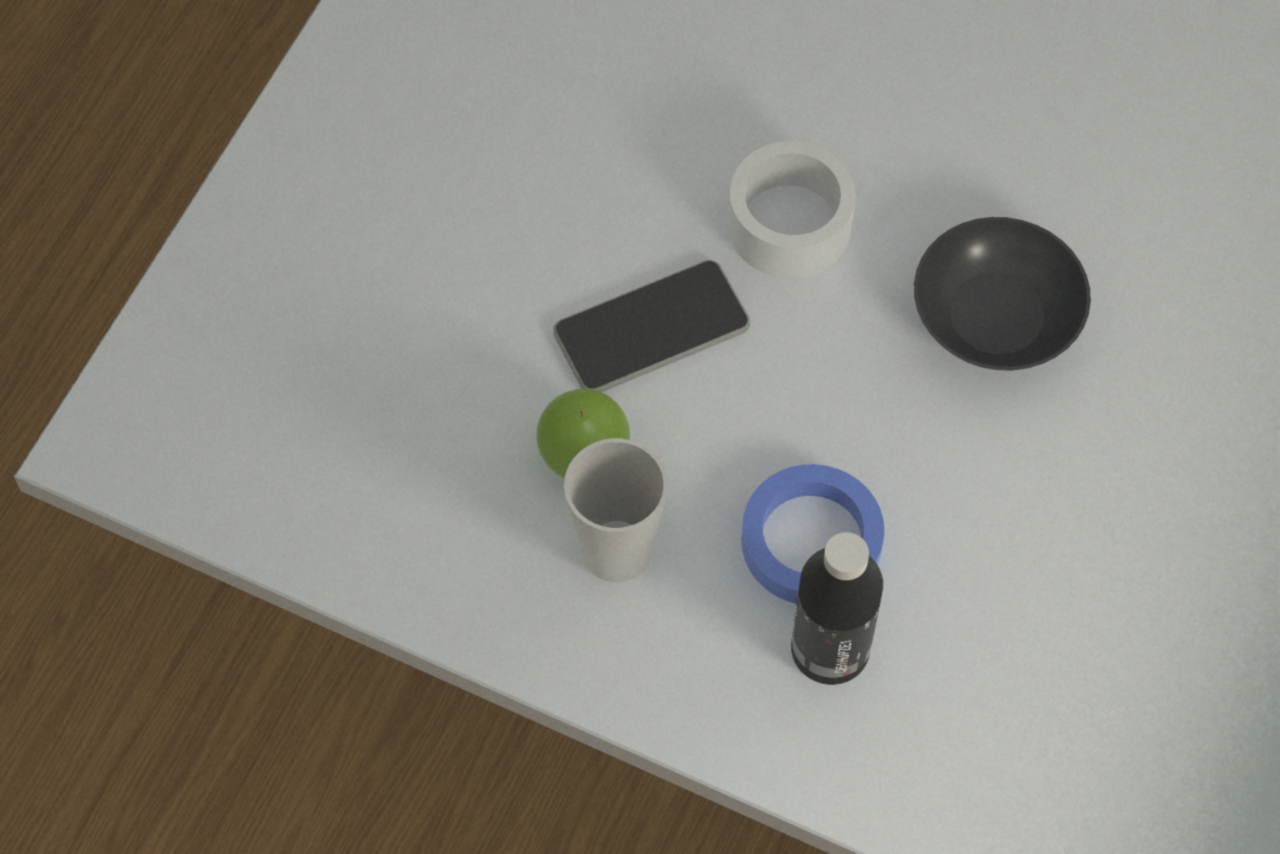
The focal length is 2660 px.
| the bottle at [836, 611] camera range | 1.85 metres |
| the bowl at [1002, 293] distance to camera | 2.11 metres |
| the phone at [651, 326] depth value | 2.09 metres |
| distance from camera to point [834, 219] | 2.09 metres |
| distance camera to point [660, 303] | 2.10 metres |
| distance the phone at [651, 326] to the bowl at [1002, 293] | 0.28 metres |
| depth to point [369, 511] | 2.02 metres |
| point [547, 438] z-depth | 1.99 metres |
